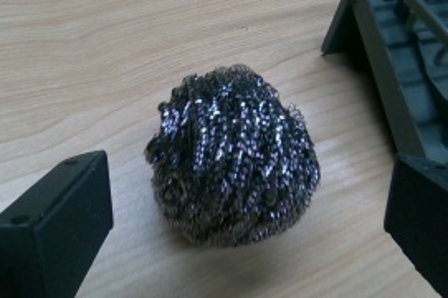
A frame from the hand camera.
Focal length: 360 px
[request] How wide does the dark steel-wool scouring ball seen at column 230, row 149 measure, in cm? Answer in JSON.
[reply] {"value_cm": 5.2}
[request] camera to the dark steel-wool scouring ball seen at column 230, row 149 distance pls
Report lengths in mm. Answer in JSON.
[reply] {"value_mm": 101}
